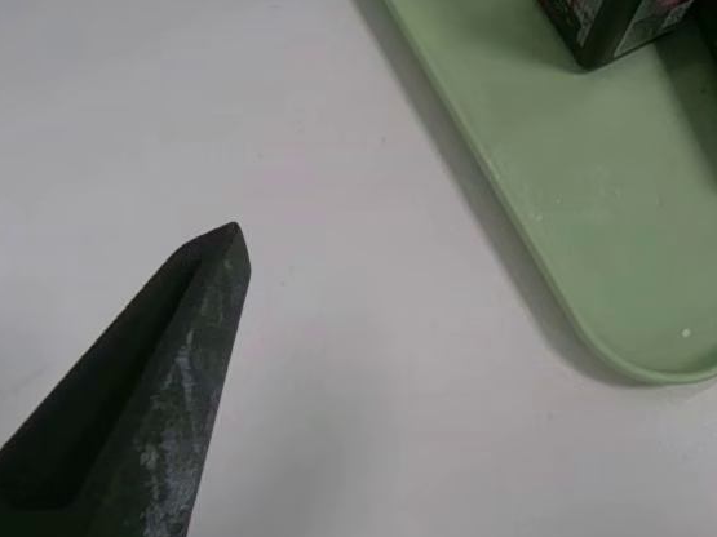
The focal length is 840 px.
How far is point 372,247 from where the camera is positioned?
10.64 inches

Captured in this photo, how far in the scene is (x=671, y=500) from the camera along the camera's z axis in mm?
246

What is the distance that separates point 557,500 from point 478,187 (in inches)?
4.09

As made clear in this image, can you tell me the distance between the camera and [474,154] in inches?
10.69

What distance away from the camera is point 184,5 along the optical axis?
296mm

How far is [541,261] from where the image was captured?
25.9cm

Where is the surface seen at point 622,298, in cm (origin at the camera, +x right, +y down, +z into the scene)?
(8.6, 1.0, 26.2)

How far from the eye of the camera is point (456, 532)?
24.5cm

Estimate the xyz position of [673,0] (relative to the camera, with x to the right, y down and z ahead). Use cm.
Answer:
(10.0, -8.6, 25.3)

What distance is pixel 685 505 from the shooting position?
24.5cm

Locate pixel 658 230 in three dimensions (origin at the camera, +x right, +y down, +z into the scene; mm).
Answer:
(101, -13, 268)

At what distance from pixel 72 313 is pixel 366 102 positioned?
113mm

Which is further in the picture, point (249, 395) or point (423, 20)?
point (423, 20)

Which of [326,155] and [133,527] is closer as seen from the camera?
[133,527]

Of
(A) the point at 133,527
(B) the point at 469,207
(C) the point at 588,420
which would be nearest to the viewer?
(A) the point at 133,527

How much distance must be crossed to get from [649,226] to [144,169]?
0.165m

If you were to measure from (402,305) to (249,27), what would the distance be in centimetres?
11.0

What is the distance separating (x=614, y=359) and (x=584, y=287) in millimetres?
27

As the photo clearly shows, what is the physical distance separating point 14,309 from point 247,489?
89mm

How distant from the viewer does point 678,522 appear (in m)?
0.244

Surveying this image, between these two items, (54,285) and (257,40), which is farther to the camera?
(257,40)

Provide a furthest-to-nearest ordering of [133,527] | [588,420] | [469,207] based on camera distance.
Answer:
[469,207] > [588,420] > [133,527]

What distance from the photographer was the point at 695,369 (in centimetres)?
25.2
